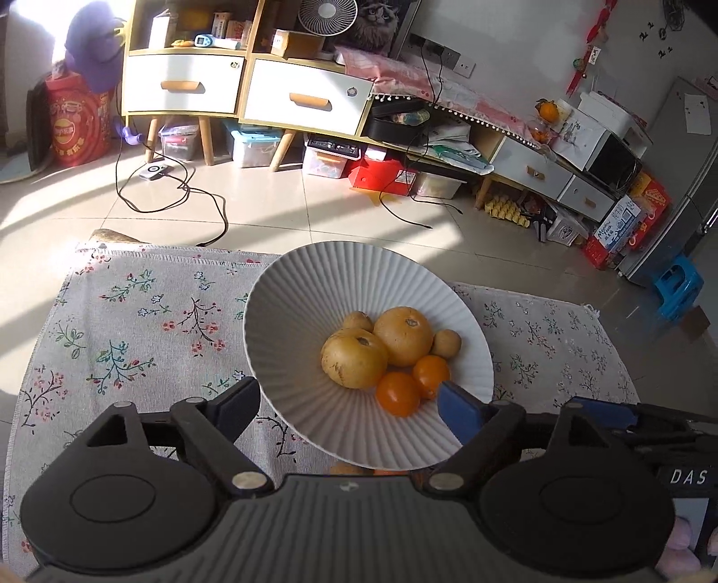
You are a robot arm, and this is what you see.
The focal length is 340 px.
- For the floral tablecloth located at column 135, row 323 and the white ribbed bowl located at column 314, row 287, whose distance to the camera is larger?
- the white ribbed bowl
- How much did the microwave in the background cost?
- The photo can't show what the microwave cost, so I can't tell.
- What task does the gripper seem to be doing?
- It seems to be picking up or placing round produce, such as potatoes and small orange fruits, at a bowl.
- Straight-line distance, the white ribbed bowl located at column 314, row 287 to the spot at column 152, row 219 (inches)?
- ~27.2 in
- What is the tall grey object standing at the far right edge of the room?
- It looks like a refrigerator.
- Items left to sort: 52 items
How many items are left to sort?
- 52 items
